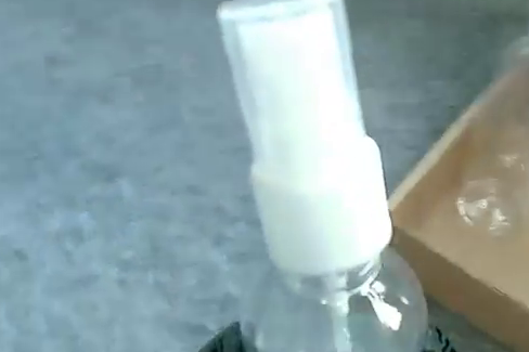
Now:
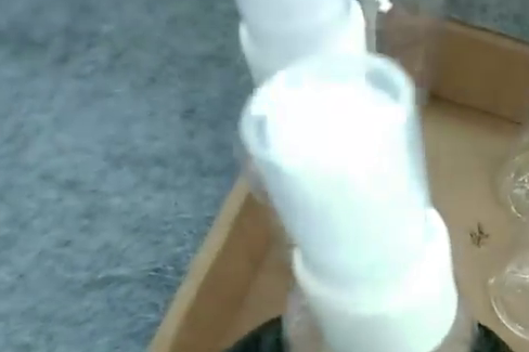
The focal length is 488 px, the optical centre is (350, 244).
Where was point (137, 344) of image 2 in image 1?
hidden
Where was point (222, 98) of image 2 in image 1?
[421, 113]
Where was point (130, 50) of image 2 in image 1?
[362, 75]
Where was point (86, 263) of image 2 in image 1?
hidden
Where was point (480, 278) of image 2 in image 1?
out of view
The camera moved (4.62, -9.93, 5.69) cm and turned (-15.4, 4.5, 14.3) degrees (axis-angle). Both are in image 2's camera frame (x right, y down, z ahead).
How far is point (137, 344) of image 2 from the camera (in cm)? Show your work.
Match in image 1: hidden, so can't triangulate
Depth ≈ 18.1 cm
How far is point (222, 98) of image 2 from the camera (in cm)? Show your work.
Match in image 1: (421, 113)
Lens distortion: small
Corrected for the turn = (421, 113) rotated by (15.4, -4.5, -14.3) degrees = (333, -51)
Disparity in y = -51 - 98 = -149 px
Pixels from centre = -51 - 244 = -295 px
Depth = (focal length * move down - pixels from centre * move ahead) / disparity = (488 * (-9.93) - (-295) * 5.69) / (-149) = (-4845.84 - (-1678.55)) / (-149) = -3167.29 / (-149) = 21.3 cm
